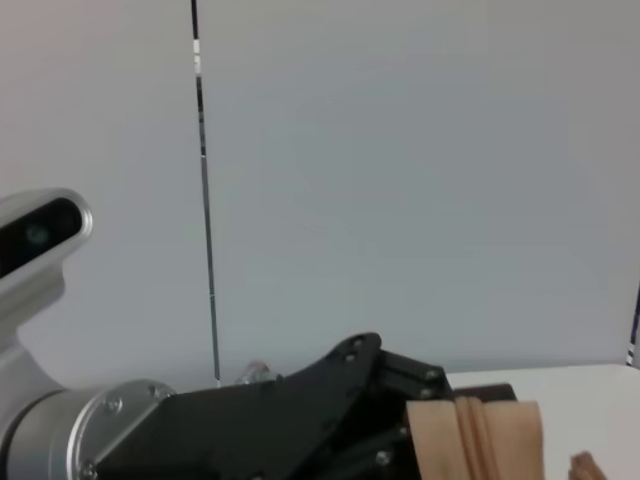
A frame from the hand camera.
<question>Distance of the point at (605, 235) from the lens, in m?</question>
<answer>0.710 m</answer>
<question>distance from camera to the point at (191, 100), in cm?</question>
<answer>63.6 cm</answer>
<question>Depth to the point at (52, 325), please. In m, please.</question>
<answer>0.694 m</answer>
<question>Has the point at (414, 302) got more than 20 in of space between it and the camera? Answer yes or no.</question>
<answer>Yes</answer>
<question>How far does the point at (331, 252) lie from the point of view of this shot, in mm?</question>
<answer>693 mm</answer>
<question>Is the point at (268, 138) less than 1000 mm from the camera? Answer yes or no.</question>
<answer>Yes</answer>
